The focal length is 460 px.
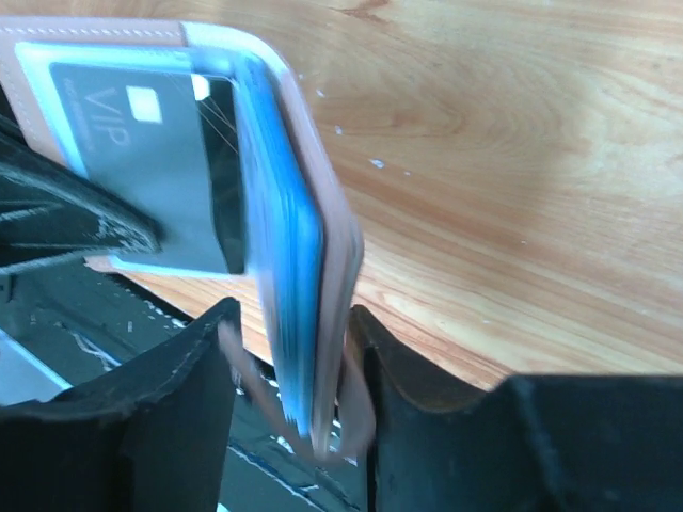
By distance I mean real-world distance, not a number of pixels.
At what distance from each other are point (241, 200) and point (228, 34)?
5.4 centimetres

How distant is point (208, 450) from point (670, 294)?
0.595 feet

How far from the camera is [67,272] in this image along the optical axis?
1.150 ft

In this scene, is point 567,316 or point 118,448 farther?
point 567,316

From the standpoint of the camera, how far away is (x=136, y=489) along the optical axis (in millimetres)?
68

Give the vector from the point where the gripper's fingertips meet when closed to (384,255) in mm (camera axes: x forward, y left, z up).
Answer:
(86, -38, 17)

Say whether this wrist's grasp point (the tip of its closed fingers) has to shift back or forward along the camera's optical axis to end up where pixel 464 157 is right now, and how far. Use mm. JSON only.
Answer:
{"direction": "forward", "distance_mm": 59}

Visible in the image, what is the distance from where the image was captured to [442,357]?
233mm

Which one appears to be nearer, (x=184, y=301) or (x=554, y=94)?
(x=554, y=94)

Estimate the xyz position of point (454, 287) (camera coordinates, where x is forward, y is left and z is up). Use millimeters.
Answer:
(223, -53, -15)

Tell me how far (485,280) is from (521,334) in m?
0.029

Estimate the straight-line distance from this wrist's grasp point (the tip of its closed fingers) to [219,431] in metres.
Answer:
0.043

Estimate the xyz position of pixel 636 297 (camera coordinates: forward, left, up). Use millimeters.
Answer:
(192, -119, -17)

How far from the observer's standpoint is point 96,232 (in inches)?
6.33

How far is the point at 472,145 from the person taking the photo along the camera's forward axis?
0.206 meters

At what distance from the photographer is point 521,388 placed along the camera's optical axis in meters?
0.039

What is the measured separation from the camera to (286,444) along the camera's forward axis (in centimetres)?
28.7

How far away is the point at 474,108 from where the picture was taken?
7.96 inches

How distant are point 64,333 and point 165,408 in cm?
34.5

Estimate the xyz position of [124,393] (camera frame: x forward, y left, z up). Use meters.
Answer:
(0.077, 0.038, -0.024)

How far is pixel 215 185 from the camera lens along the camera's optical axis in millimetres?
152

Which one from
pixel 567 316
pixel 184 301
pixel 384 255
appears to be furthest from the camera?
pixel 184 301

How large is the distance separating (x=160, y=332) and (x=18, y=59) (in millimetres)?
230

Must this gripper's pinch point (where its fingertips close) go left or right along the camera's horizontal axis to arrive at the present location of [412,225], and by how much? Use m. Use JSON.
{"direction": "right", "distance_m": 0.050}

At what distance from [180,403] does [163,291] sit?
0.235 m

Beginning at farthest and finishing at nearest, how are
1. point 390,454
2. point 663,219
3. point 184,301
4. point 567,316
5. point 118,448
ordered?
point 184,301, point 567,316, point 663,219, point 390,454, point 118,448

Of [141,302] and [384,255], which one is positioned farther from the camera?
[141,302]
